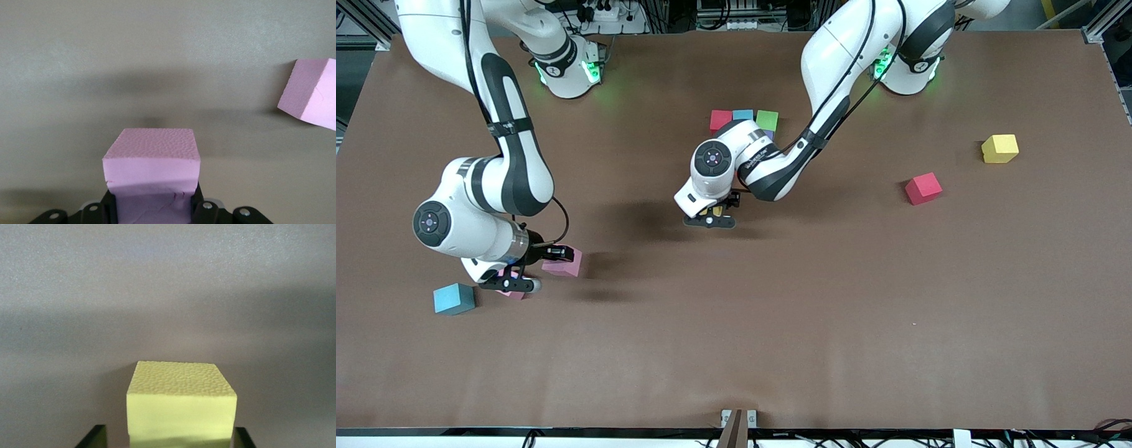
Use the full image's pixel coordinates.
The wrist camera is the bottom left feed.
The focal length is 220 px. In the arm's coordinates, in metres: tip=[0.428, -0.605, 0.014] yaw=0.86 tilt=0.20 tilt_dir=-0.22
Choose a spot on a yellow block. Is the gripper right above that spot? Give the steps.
Yellow block: at (180, 429)
Where the gripper would land: (170, 439)
Error right in the image ~ 0.005 m
Error up in the image ~ 0.034 m
Image right, in the arm's axes = (cos(yaw), sin(yaw)) = (cos(0.86), sin(0.86)) = (0.652, 0.758)
Image up, in the arm's axes = (-sin(yaw), cos(yaw)) = (-0.758, 0.652)
Move = error right * image right + error up * image up = 0.005 * (0.652, 0.758) + 0.034 * (-0.758, 0.652) = (-0.023, 0.026) m
Target = tip + move = (0.428, -0.605) + (-0.023, 0.026) = (0.405, -0.579) m
Distance to move = sqrt((-0.023)**2 + 0.026**2) = 0.035 m
Lined up (within 0.02 m)? 0.035 >= 0.02, so no
